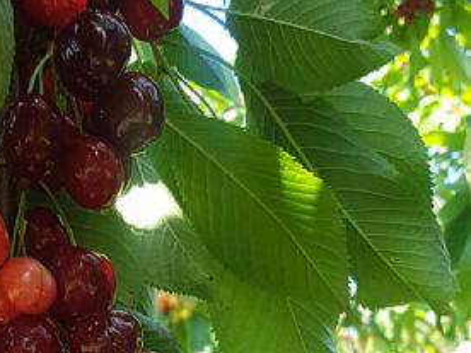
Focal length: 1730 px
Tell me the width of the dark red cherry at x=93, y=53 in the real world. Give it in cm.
2.1 centimeters
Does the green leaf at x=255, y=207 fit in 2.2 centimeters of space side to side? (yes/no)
no
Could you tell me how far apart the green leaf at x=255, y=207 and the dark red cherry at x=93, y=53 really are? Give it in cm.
6.8 centimeters
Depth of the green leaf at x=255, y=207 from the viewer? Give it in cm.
51.9 centimeters
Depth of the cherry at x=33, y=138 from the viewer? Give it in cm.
49.6 centimeters
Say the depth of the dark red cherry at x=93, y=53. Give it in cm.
49.8 centimeters
